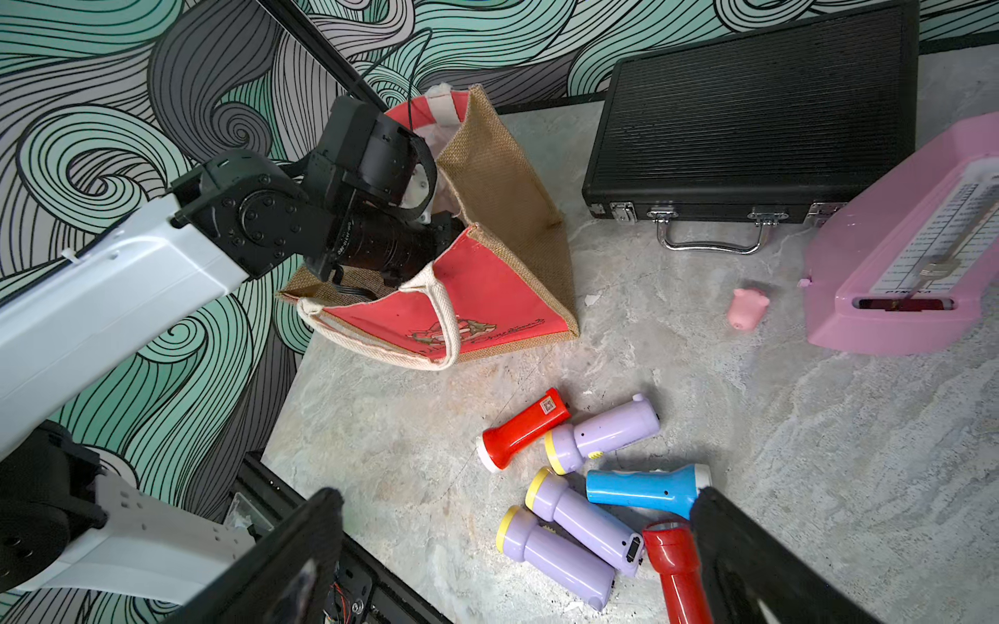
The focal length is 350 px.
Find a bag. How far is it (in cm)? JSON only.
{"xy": [490, 300], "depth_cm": 36.4}
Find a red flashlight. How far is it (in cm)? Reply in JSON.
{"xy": [501, 440], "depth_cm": 42.1}
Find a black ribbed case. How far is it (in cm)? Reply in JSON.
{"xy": [768, 120], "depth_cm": 37.2}
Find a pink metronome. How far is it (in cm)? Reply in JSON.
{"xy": [903, 254], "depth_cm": 23.5}
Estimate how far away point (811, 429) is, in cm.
32.6
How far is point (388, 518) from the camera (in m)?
0.49
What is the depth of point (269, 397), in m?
0.70
